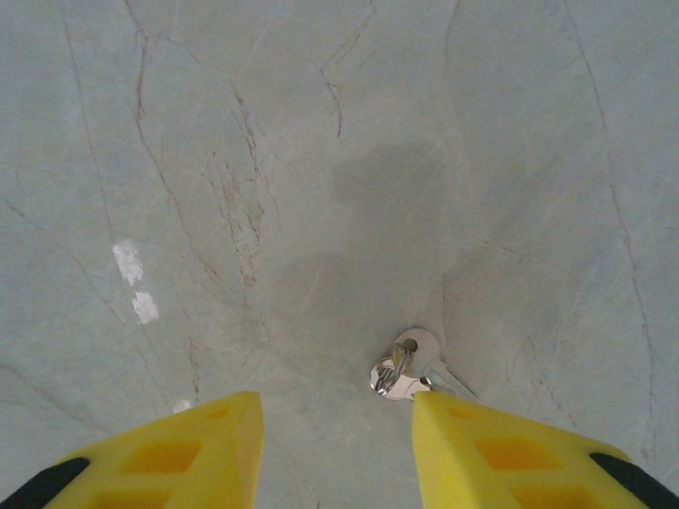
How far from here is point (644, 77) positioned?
0.340 ft

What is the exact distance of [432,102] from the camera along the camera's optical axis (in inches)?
4.36

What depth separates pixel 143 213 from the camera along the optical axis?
125mm

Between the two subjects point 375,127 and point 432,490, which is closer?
point 432,490

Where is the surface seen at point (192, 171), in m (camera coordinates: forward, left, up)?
(0.121, 0.041, 0.025)

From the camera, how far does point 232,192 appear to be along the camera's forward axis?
121mm

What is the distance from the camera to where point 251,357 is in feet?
0.42

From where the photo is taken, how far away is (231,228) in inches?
4.83

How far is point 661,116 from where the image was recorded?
4.12 inches

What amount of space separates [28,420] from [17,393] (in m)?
0.01

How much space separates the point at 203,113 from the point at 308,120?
1.20 inches

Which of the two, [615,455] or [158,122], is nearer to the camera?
[615,455]

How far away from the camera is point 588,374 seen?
0.384 feet

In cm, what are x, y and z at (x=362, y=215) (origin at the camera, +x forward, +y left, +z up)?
(11.7, -0.8, 1.1)

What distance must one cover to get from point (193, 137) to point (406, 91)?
0.06m

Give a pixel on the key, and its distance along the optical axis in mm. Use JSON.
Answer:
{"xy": [411, 370], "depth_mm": 123}

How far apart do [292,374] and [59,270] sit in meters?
0.08
